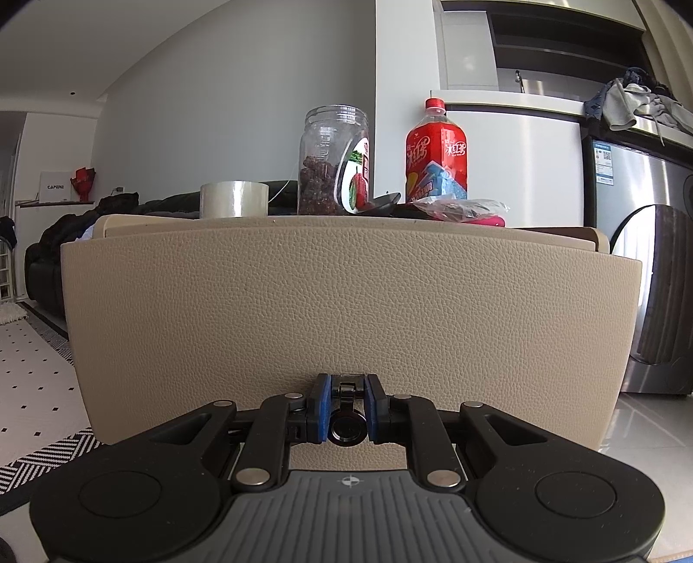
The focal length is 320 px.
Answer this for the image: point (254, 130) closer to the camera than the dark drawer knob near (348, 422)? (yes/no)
No.

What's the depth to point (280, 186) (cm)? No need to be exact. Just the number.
150

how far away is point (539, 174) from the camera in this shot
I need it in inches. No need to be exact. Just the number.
32

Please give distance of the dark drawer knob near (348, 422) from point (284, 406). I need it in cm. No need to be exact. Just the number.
4

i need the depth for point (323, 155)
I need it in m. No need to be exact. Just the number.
0.25

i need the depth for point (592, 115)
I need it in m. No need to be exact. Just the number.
0.65

